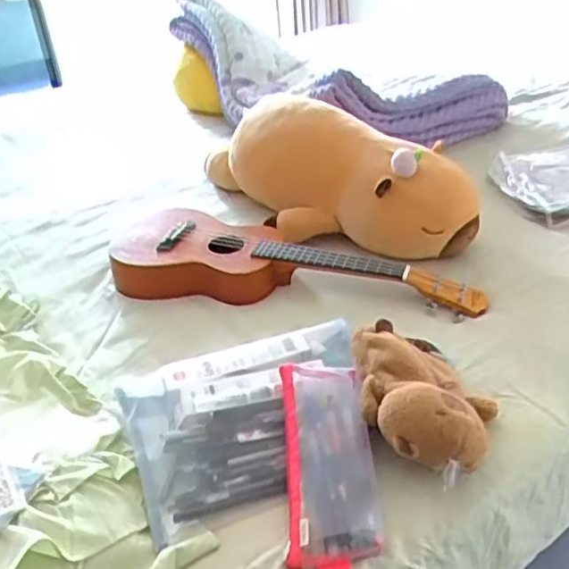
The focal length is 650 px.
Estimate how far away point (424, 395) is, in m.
0.732
